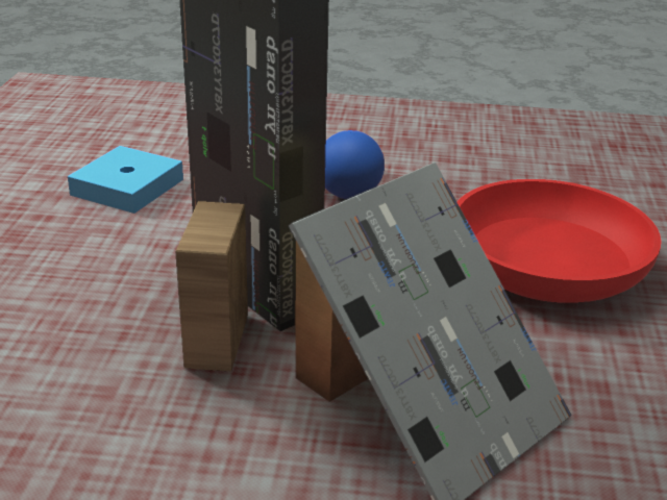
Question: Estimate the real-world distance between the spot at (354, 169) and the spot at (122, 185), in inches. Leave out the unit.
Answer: 7.4

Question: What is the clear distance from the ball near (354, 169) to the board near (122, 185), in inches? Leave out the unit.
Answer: 4.6

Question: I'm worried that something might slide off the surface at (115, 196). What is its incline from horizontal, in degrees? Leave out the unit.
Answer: 90

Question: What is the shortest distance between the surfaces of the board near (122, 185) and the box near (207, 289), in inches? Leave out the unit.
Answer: 6.1

